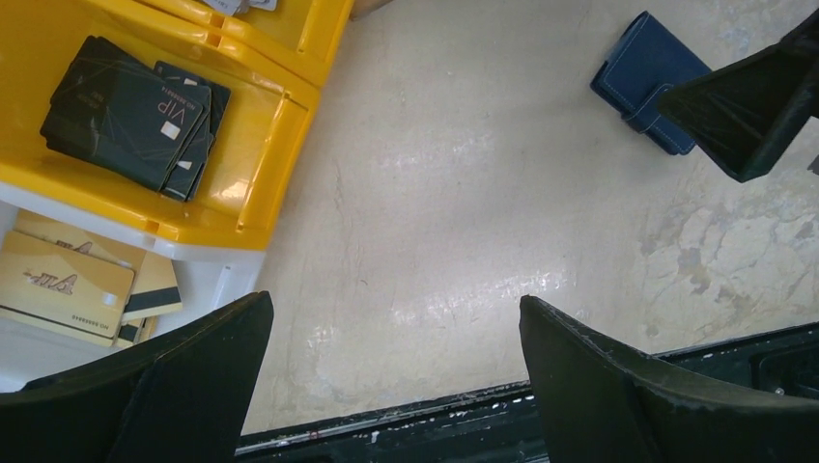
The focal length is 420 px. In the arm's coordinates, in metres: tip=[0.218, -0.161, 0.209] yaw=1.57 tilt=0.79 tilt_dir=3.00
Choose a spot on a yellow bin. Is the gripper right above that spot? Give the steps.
Yellow bin: pixel (226, 219)
Going straight down, the gripper lands at: (371, 248)
Offset right in the picture: about -0.104 m
Offset up in the picture: about 0.026 m
Picture right, in the arm's axes = (cos(yaw), sin(yaw)) = (cos(1.57), sin(1.57)) = (0.001, 1.000)
Picture up, in the arm's axes = (-sin(yaw), cos(yaw)) = (-1.000, 0.001)
Move = offset right * picture right + offset up * picture up = -0.104 * (0.001, 1.000) + 0.026 * (-1.000, 0.001) = (-0.026, -0.104) m
Goal = tip + move = (0.218, -0.161) + (-0.026, -0.104) = (0.192, -0.265) m
Distance to move = sqrt((-0.026)^2 + (-0.104)^2) = 0.107 m
Lined up (within 0.02 m)? 0.107 >= 0.02, so no
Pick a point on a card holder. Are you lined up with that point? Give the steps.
Card holder: pixel (652, 63)
Going straight down, the gripper lands at: (371, 248)
Offset right in the picture: about 0.231 m
Offset up in the picture: about 0.155 m
Picture right, in the arm's axes = (cos(yaw), sin(yaw)) = (cos(1.57), sin(1.57)) = (0.001, 1.000)
Picture up, in the arm's axes = (-sin(yaw), cos(yaw)) = (-1.000, 0.001)
Move = offset right * picture right + offset up * picture up = 0.231 * (0.001, 1.000) + 0.155 * (-1.000, 0.001) = (-0.155, 0.231) m
Goal = tip + move = (0.218, -0.161) + (-0.155, 0.231) = (0.063, 0.070) m
Distance to move = sqrt((-0.155)^2 + 0.231^2) = 0.278 m
Lined up (within 0.02 m)? 0.278 >= 0.02, so no
